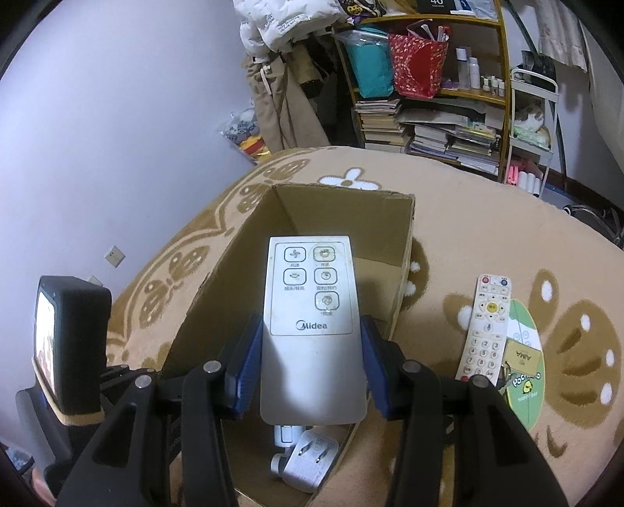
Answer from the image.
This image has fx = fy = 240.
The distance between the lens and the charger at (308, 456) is 5.0 inches.
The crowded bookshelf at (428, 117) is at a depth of 31.0 inches.
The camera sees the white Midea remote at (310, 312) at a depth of 4.5 inches.
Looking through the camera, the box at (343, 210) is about 8.9 inches away.
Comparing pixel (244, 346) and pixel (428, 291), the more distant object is pixel (428, 291).
